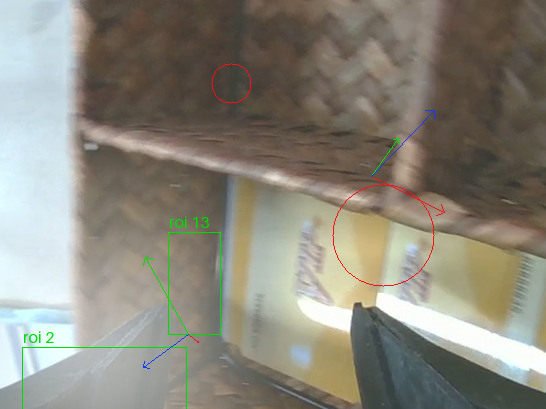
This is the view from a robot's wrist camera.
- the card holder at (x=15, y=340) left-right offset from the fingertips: left by 16.1 cm
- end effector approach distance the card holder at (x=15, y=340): 10.3 cm
